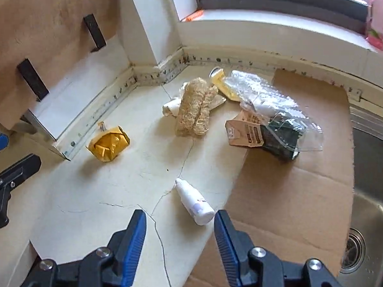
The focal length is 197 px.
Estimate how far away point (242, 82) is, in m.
0.259
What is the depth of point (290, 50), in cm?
31.1
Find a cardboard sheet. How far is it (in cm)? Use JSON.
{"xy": [292, 186], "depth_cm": 21.4}
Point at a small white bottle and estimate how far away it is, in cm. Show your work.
Pixel: (193, 202)
Edges: (185, 207), (201, 194)
Apparent size = sqrt((201 - 185)^2 + (207 - 194)^2) = 21 px
Actual size: about 2.5 cm
Depth = focal length * actual size / apparent size = 197 * 2.5 / 21 = 23.5 cm
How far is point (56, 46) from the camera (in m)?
0.238
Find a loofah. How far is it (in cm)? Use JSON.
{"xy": [195, 111], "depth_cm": 26.9}
